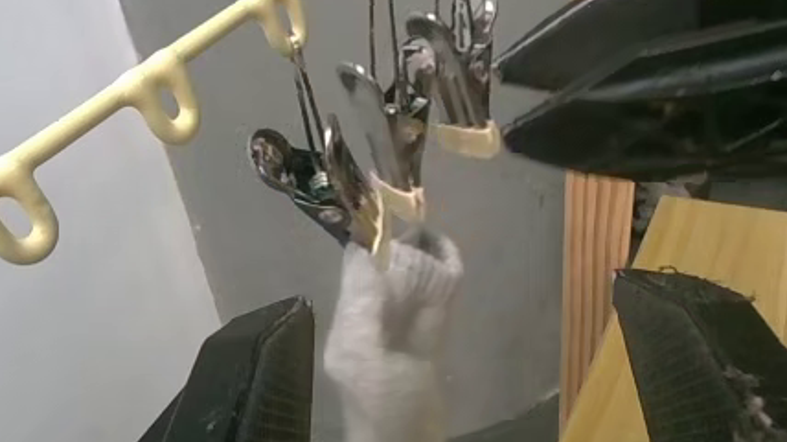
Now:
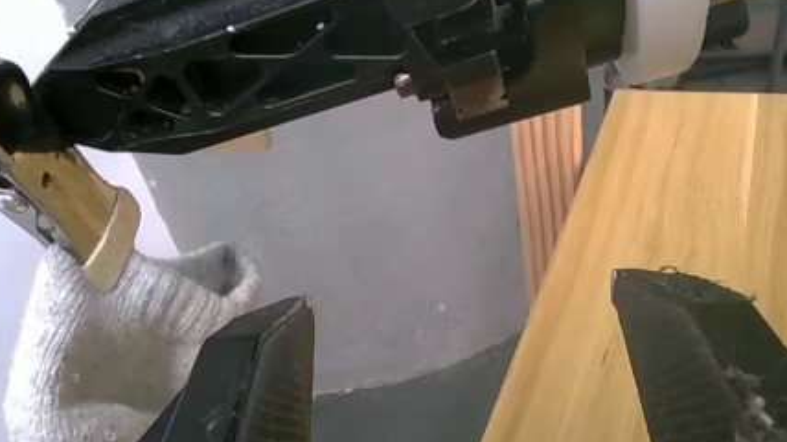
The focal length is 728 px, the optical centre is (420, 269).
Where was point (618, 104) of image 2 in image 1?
[666, 205]
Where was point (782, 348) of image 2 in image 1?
on the gripper
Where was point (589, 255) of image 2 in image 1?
hidden
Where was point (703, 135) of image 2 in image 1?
[744, 248]
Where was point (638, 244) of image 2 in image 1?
hidden
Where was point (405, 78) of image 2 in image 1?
moved
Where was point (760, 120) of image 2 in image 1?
out of view
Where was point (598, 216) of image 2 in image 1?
hidden
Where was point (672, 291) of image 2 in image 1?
on the gripper
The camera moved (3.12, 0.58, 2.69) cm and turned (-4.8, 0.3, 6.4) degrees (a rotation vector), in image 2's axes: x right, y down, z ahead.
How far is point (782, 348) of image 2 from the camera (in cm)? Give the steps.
Same point in image 1: it moves with the camera, so can't triangulate
Depth by eye ≈ 7.5 cm
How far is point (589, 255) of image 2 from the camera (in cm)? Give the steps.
Same point in image 1: hidden, so can't triangulate
Depth by eye ≈ 39.4 cm
